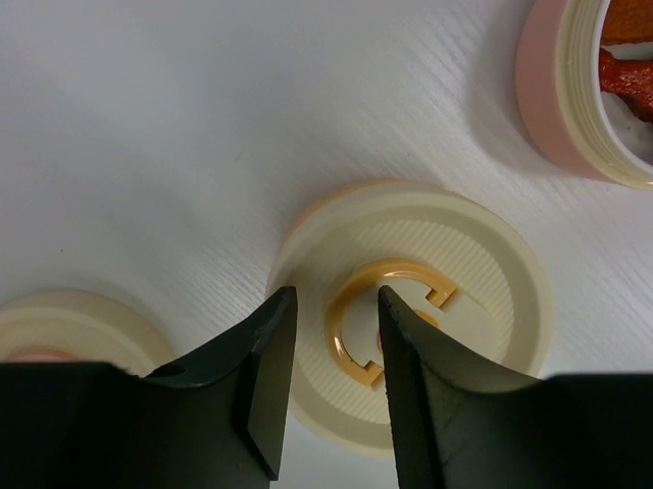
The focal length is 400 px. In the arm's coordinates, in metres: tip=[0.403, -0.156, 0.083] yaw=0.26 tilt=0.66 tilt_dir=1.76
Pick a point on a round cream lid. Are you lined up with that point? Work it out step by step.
Round cream lid: pixel (411, 236)
Going straight down, the gripper lands at: (333, 292)
Error right in the image ~ 0.029 m
Error up in the image ~ 0.021 m
Image right, in the arm's axes = (cos(yaw), sin(yaw)) = (cos(0.26), sin(0.26)) = (0.966, 0.257)
Image up, in the arm's axes = (-sin(yaw), cos(yaw)) = (-0.257, 0.966)
Move = error right * image right + error up * image up = 0.029 * (0.966, 0.257) + 0.021 * (-0.257, 0.966) = (0.023, 0.028) m
Goal = tip + move = (0.403, -0.156) + (0.023, 0.028) = (0.426, -0.128) m
Length of the move = sqrt(0.023**2 + 0.028**2) = 0.036 m
Lined up (within 0.02 m)? 0.036 >= 0.02, so no
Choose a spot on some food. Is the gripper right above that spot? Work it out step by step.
Food: pixel (629, 20)
Going straight down, the gripper lands at: (333, 292)
Error right in the image ~ 0.126 m
Error up in the image ~ 0.106 m
Image right, in the arm's axes = (cos(yaw), sin(yaw)) = (cos(0.26), sin(0.26)) = (0.966, 0.257)
Image up, in the arm's axes = (-sin(yaw), cos(yaw)) = (-0.257, 0.966)
Move = error right * image right + error up * image up = 0.126 * (0.966, 0.257) + 0.106 * (-0.257, 0.966) = (0.094, 0.135) m
Goal = tip + move = (0.403, -0.156) + (0.094, 0.135) = (0.497, -0.021) m
Length of the move = sqrt(0.094**2 + 0.135**2) = 0.165 m
Lined up (within 0.02 m)? 0.165 >= 0.02, so no
